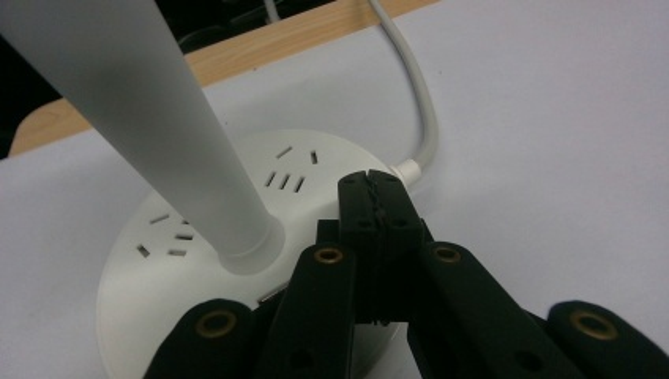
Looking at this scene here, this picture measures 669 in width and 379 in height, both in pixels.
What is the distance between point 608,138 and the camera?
0.159 metres

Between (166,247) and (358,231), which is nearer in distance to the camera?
(358,231)

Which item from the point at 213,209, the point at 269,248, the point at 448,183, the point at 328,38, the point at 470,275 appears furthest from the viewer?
the point at 328,38

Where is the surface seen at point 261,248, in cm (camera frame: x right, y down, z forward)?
(-2.3, 1.9, 10.9)

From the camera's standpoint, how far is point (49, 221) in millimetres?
188

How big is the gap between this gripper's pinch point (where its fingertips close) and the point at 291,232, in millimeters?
27

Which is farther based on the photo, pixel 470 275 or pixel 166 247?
pixel 166 247

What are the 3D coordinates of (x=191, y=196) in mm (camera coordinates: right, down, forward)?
(-35, 2, 84)

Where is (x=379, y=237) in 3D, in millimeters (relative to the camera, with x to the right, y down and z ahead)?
(10, 11, 77)

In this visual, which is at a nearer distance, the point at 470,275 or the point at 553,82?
the point at 470,275

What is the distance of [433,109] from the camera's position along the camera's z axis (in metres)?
0.185

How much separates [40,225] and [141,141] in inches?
6.86

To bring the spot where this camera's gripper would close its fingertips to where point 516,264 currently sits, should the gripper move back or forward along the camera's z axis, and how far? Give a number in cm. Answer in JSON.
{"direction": "forward", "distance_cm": 1.8}

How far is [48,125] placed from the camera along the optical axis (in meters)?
0.261

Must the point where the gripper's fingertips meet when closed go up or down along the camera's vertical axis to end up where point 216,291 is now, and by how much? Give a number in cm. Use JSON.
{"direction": "down", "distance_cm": 2.6}

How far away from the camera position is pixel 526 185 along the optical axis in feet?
0.496

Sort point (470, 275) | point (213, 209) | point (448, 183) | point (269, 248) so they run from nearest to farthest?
point (470, 275) → point (213, 209) → point (269, 248) → point (448, 183)

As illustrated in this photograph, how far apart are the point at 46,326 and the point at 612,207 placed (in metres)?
0.247

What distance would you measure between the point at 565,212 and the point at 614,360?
109mm

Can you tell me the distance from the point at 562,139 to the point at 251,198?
0.490 feet

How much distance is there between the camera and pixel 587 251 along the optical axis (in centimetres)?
13.0

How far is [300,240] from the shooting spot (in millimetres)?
118

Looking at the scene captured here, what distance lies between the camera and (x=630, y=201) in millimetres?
139

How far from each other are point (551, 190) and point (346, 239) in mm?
116

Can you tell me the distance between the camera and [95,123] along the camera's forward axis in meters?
0.065

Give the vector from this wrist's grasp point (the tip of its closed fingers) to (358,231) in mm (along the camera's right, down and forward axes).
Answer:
(-4, 2, -37)

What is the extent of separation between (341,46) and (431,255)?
0.200 metres
